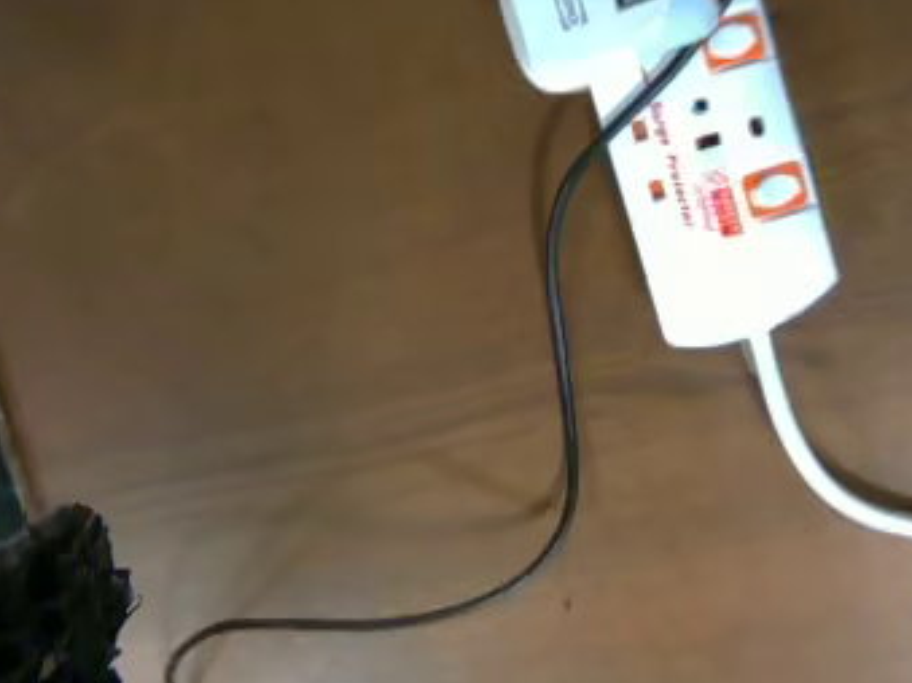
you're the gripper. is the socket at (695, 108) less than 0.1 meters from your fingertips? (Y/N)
N.
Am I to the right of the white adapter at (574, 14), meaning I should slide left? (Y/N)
N.
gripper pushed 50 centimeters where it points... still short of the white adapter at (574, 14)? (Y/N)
N.
